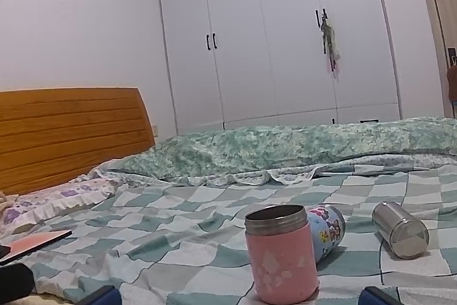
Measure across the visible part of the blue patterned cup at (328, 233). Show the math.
Actual span ≈ 7.7 cm
Endpoints: (323, 204), (331, 250)
Span in the image = sqrt((331 - 323)^2 + (250 - 204)^2) = 47 px
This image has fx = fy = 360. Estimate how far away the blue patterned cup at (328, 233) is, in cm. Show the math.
Distance = focal length * actual span / span in the image = 360 * 7.7 / 47 = 59.0 cm
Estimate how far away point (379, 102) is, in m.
2.21
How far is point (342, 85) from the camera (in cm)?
228.1
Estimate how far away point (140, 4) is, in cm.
245.9
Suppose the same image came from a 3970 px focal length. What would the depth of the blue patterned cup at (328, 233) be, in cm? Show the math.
Distance = focal length * actual span / span in the image = 3970 * 7.7 / 47 = 650.4 cm
